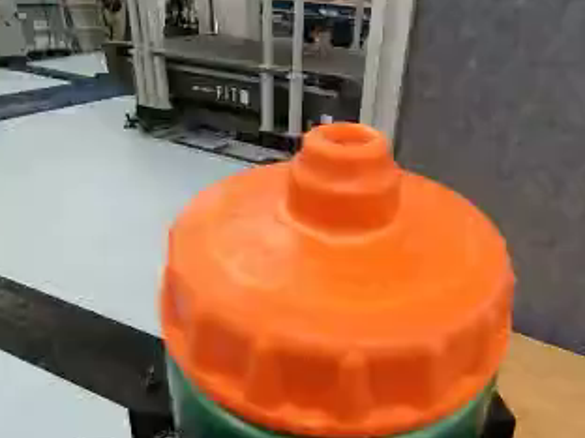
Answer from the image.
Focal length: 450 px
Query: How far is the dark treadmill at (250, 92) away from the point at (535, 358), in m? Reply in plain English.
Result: My estimate is 2.54 m.
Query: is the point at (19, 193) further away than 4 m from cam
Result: No
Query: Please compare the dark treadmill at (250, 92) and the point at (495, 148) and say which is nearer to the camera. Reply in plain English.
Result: The point at (495, 148), by the look of it.
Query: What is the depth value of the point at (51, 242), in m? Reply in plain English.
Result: I'd say 2.07 m.
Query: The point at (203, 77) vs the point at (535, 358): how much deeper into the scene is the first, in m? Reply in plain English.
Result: Around 2.43 m deeper.
